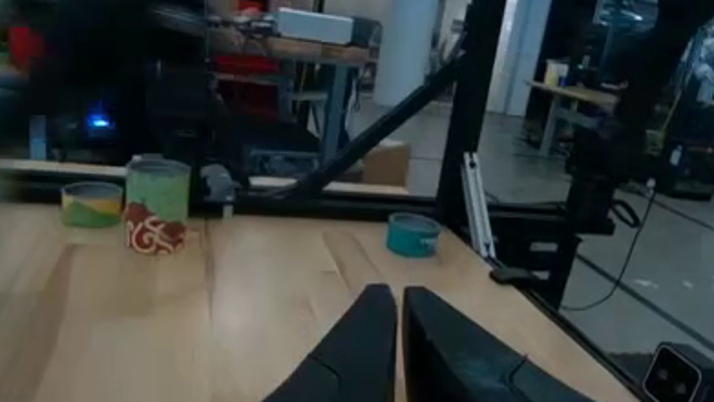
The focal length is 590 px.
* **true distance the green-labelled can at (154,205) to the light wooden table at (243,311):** 16.9 cm
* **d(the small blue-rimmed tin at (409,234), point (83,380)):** 42.2 cm
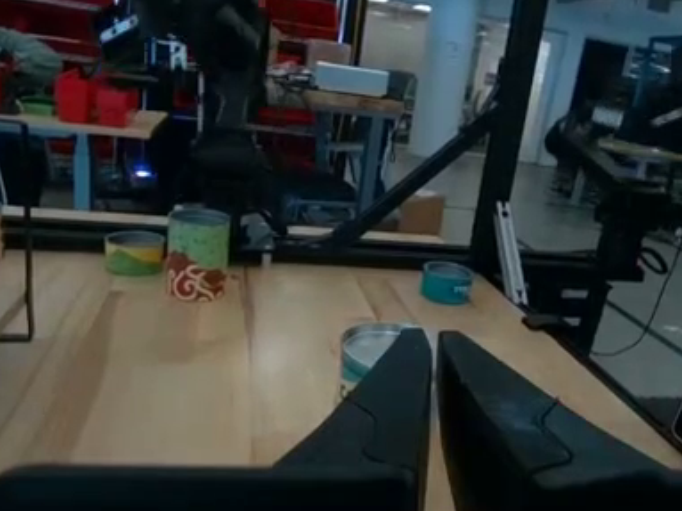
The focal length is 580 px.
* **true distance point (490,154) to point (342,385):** 44.8 cm
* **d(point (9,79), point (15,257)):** 217.0 cm
